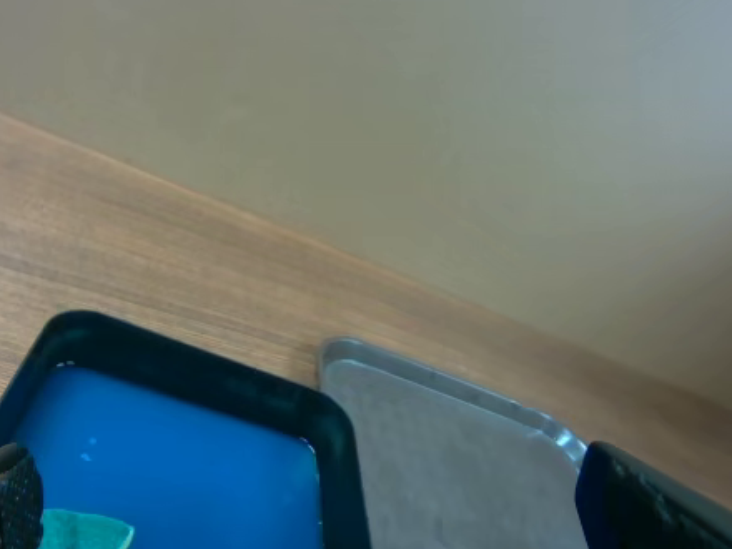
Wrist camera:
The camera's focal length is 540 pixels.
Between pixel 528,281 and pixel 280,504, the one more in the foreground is pixel 280,504.
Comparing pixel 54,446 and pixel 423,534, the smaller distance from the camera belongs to pixel 54,446.
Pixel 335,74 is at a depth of 55 centimetres.
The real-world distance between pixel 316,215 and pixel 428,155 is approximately 14 centimetres.
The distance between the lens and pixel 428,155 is 62 centimetres.
